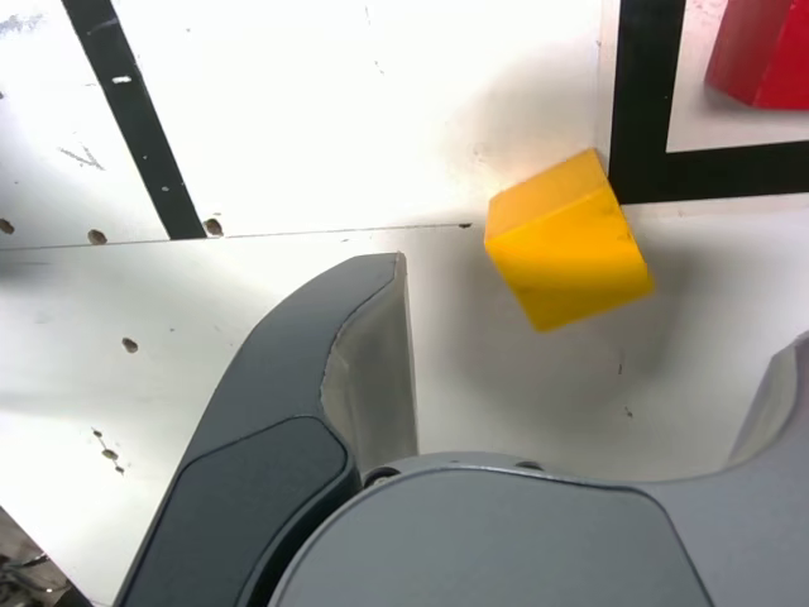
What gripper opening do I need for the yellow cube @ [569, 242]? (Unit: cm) 3.9 cm
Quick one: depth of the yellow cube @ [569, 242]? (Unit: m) 0.147 m
